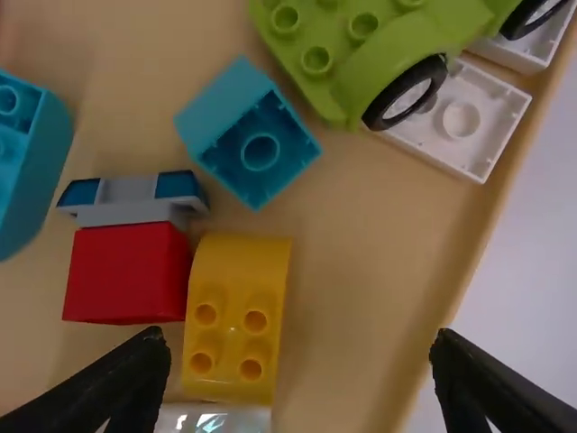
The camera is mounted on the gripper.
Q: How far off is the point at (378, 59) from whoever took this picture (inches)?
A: That's 3.5 inches.
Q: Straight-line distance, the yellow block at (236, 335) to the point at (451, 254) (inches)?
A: I'd say 3.2 inches.
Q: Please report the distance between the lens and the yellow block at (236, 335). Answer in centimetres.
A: I'd say 11.5 centimetres.
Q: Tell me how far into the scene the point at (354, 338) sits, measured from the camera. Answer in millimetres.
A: Roughly 134 millimetres from the viewpoint.
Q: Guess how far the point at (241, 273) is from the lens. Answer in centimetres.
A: Looks like 11.5 centimetres.
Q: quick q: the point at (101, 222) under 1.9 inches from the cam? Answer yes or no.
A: No
